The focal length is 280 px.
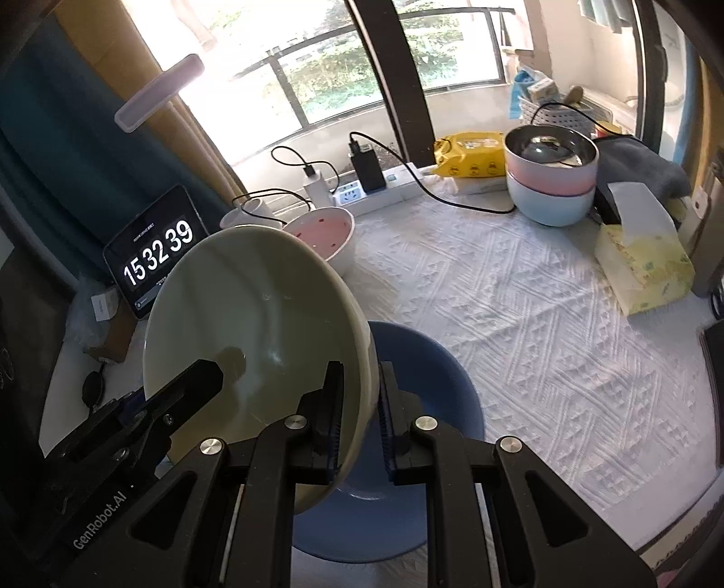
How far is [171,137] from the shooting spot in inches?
12.79

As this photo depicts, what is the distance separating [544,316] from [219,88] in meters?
2.099

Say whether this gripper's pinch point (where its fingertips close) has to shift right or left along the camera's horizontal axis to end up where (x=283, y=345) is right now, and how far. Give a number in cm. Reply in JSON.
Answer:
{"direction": "left", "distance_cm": 4.3}

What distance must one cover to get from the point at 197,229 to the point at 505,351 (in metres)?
0.506

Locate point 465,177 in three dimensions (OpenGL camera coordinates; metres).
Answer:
(0.156, 0.172, -0.360)

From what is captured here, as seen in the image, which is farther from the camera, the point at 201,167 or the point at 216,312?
the point at 201,167

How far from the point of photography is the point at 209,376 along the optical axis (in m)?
0.115

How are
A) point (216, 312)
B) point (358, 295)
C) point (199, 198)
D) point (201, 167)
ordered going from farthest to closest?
point (199, 198), point (201, 167), point (358, 295), point (216, 312)

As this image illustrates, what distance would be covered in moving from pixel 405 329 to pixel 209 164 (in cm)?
42.8

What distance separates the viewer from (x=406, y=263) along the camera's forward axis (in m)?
0.333

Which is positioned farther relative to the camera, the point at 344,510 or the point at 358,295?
the point at 358,295

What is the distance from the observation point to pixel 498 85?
137.8 cm

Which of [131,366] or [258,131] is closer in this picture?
[131,366]

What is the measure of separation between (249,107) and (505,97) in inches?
71.02

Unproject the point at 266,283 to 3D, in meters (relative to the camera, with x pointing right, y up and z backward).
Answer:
(-0.046, 0.006, -0.135)

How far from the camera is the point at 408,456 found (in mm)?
69

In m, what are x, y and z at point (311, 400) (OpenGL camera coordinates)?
(-0.016, -0.036, -0.092)

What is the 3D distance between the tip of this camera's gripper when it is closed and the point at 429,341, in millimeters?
70

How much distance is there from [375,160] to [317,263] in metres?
0.331

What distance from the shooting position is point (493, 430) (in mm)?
190

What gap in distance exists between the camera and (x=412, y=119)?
0.452 metres

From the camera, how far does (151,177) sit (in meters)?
0.373

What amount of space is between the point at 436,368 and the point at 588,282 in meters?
0.210

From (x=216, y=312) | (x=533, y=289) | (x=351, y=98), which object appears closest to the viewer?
(x=216, y=312)

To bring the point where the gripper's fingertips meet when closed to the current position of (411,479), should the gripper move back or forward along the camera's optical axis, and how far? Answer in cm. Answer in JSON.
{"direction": "back", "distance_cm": 6.4}

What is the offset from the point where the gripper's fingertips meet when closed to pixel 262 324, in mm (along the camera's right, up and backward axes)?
(-54, 20, -19)

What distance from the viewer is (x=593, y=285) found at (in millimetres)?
219
